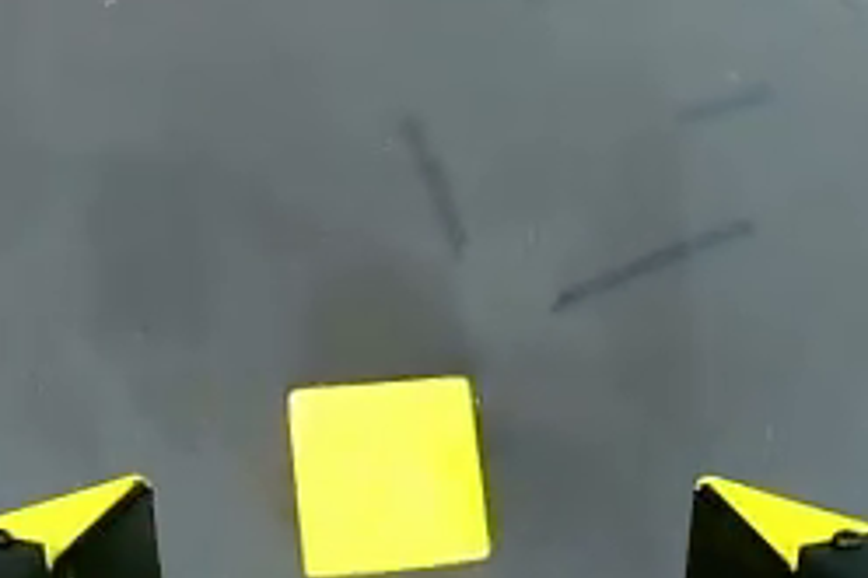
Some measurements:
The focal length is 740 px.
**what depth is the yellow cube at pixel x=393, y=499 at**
about 4.4 inches

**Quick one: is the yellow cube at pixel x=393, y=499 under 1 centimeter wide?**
no

